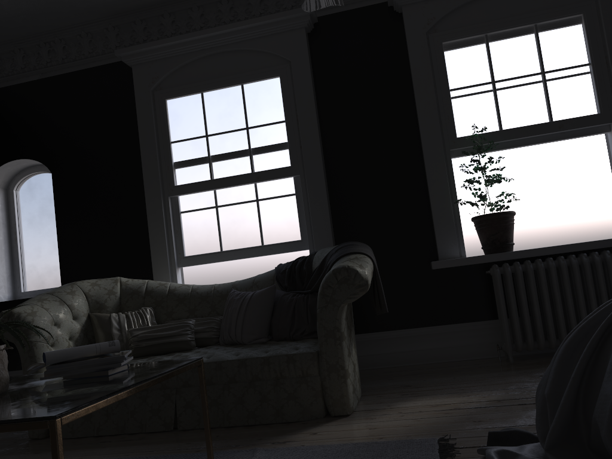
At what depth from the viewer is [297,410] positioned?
3361 millimetres

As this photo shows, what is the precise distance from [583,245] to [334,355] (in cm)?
244

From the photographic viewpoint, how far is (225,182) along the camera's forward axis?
523 centimetres

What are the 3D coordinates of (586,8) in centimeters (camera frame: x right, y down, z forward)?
(247, -204, 466)

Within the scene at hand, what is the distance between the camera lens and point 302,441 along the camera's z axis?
2.91 metres

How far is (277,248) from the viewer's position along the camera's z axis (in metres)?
5.14

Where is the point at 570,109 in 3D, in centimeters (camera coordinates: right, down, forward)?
(233, -115, 466)

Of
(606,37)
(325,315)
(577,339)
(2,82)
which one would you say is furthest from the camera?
(2,82)

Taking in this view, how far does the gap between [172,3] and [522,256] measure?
4229 mm

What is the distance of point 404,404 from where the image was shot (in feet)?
11.3

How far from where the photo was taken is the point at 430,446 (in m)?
2.54

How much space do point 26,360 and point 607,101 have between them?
5.11 metres

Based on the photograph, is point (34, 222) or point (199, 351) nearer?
point (199, 351)

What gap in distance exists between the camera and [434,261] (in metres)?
4.61

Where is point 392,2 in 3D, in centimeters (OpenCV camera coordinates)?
(83, -226, 503)

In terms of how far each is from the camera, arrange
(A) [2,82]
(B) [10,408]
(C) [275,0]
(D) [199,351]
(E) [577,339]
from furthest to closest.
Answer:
(A) [2,82] > (C) [275,0] > (D) [199,351] > (E) [577,339] > (B) [10,408]

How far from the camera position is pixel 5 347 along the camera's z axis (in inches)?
84.4

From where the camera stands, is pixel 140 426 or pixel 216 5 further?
pixel 216 5

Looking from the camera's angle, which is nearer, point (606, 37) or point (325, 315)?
point (325, 315)

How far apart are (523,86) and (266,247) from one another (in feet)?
9.12

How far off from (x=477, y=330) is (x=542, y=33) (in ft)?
8.95

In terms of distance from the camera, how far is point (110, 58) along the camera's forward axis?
224 inches

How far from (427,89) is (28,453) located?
4.25 metres
